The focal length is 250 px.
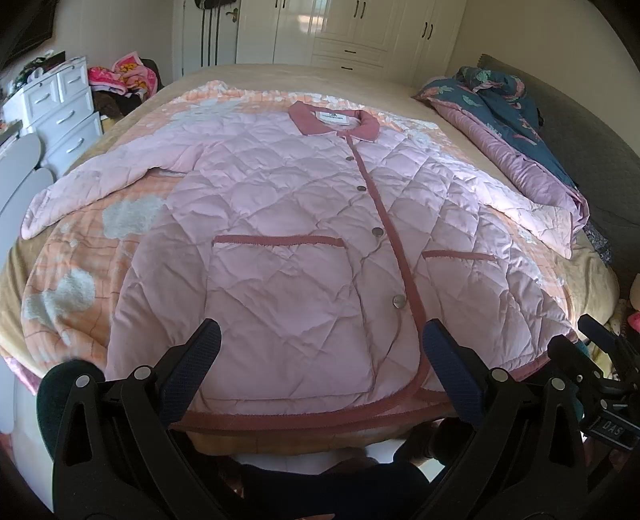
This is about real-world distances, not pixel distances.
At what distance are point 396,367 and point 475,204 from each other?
1.211ft

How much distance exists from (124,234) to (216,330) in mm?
288

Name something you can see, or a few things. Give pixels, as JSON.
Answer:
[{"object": "blanket", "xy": [76, 256]}]

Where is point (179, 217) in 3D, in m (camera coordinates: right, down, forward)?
(-0.167, -0.045, 0.257)

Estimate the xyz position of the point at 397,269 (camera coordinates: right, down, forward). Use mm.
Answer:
(90, 17, 273)

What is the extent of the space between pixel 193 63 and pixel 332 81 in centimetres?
258.2

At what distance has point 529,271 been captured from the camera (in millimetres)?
294

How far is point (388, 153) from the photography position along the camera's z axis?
487 mm

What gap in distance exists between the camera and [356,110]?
615 millimetres

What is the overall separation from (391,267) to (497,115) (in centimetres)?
126.7

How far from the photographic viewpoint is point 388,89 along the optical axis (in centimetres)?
123.3

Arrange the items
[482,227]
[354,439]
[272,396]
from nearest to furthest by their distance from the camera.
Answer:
[272,396] → [354,439] → [482,227]

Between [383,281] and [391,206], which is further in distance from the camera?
[391,206]

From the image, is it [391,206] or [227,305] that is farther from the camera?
[391,206]

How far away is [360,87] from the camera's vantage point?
107.7 cm

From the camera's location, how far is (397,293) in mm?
254

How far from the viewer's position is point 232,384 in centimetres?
17.0

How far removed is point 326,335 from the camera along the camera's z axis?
0.21 m
